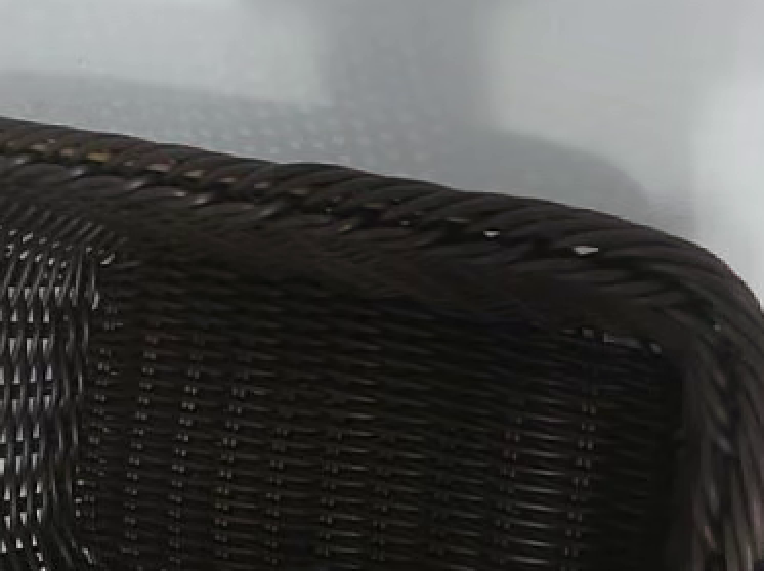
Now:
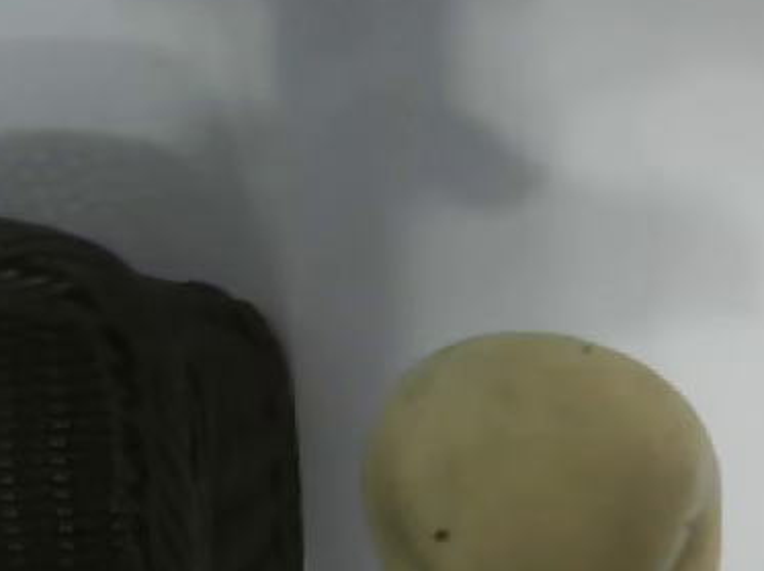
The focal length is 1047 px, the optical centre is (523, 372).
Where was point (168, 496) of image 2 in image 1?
[738, 542]
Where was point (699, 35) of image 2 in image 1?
out of view
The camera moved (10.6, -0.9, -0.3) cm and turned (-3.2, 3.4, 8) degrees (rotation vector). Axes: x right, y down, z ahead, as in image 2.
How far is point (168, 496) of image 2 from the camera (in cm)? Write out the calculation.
Same point in image 1: (738, 542)
Lens distortion: small
Without the rotation = (738, 542) rotated by (3.2, -3.4, -8) degrees = (690, 454)
Shift in x = 690 - 168 = 522 px
Pixels from centre = 690 - 523 = 167 px
Depth = (focal length × move right - pixels from centre × move ahead) / shift = (1047 × 10.6 - 167 × (-0.3)) / 522 = (11098.2 - (-50.1)) / 522 = 11148.3 / 522 = 21.4 cm
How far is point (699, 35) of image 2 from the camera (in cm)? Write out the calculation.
Same point in image 1: out of view, so can't triangulate
Depth ≈ 26.9 cm
